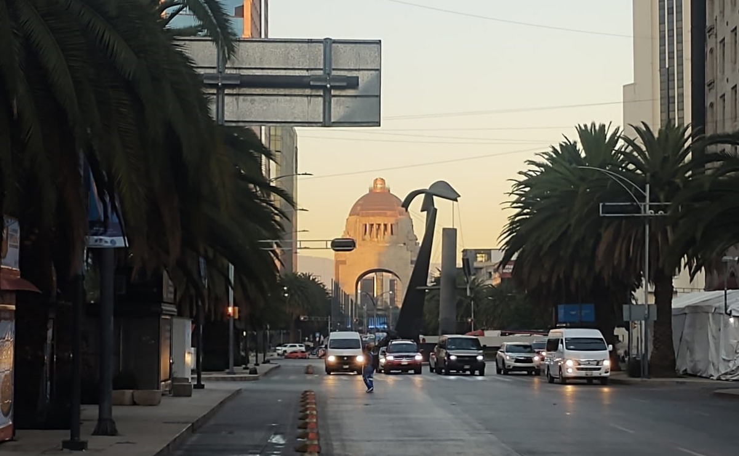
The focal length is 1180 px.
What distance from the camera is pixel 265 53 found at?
2242cm

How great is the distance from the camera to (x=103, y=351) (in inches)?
749

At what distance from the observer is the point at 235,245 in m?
23.8

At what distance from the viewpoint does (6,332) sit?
1755cm

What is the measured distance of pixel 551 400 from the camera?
105 feet

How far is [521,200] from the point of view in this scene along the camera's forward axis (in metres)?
60.3

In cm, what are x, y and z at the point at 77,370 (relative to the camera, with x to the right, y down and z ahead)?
(-431, 210, 1747)

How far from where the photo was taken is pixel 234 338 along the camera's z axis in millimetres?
66375

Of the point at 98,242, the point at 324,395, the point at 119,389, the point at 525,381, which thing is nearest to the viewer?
the point at 98,242

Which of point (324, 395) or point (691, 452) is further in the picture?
point (324, 395)

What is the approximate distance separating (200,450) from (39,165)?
22.9 feet

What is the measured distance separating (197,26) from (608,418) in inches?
463

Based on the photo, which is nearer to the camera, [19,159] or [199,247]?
[19,159]

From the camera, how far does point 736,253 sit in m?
59.5

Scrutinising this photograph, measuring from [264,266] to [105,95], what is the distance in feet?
35.7

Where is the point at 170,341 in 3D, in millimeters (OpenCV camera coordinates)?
(-5424, 3090, 32312)

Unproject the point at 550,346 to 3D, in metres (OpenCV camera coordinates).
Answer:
(7.30, 4.76, 47.75)

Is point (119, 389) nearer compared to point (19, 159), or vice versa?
point (19, 159)

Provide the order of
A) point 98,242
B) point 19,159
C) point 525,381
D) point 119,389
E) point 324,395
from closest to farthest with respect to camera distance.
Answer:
point 19,159 → point 98,242 → point 119,389 → point 324,395 → point 525,381

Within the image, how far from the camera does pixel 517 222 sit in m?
61.2

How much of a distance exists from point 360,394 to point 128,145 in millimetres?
21904

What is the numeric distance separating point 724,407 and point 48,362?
17133 millimetres

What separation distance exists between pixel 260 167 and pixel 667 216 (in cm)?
1835
